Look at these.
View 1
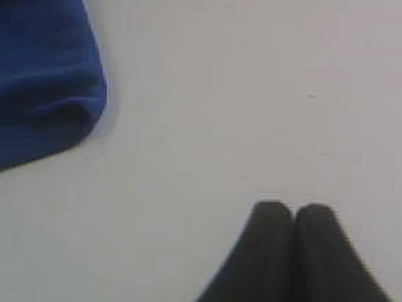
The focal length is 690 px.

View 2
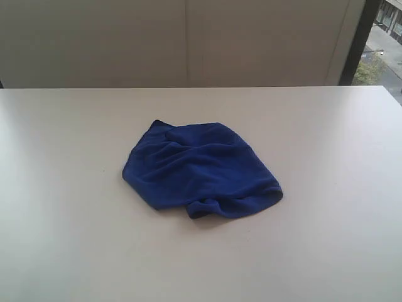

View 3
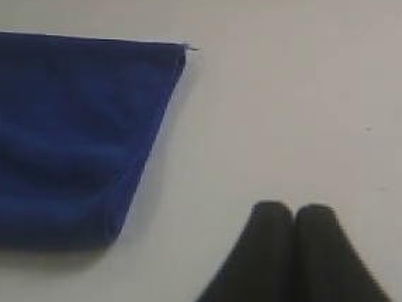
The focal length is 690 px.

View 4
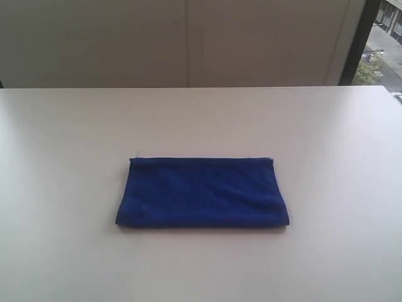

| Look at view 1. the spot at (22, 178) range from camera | 0.363 metres. |
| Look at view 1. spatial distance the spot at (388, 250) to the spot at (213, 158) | 0.102 metres. |
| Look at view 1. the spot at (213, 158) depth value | 0.362 metres. |
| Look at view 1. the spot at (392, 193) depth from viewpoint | 0.334 metres. |
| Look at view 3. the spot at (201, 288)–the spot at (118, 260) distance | 0.043 metres. |
